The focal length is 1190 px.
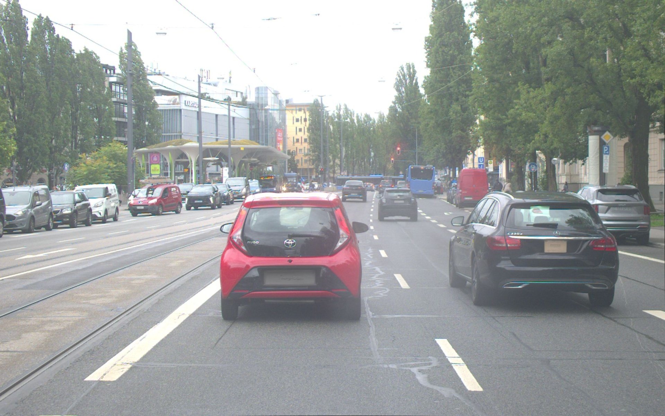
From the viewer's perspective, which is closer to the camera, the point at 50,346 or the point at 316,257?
the point at 50,346

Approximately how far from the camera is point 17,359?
10.5 metres

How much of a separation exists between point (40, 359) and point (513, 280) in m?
5.86

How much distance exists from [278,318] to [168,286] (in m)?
4.70

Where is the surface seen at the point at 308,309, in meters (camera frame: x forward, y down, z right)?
(13.10, 1.15, -0.25)

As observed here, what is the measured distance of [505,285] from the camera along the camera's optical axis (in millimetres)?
14035

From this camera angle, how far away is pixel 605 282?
45.3 ft

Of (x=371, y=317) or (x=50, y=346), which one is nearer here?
(x=50, y=346)

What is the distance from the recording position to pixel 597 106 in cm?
5338

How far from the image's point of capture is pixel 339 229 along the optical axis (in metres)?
13.0

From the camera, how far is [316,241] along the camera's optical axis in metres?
12.9

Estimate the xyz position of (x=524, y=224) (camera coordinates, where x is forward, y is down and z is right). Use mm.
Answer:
(13902, 240, 2276)

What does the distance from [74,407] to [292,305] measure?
5013 mm

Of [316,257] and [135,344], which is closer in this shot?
[135,344]

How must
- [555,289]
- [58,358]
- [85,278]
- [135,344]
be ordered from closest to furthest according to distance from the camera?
1. [58,358]
2. [135,344]
3. [555,289]
4. [85,278]

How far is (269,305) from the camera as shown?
13454mm

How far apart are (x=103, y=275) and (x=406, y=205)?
33691 millimetres

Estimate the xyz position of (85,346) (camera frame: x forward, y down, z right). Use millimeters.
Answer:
(11518, 1374, -2373)

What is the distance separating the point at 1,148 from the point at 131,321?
50601 millimetres

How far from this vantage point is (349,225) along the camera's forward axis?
12990 millimetres

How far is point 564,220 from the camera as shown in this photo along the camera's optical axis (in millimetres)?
13884

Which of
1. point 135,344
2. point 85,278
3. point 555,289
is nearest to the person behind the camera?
point 135,344

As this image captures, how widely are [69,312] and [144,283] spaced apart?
4.23m
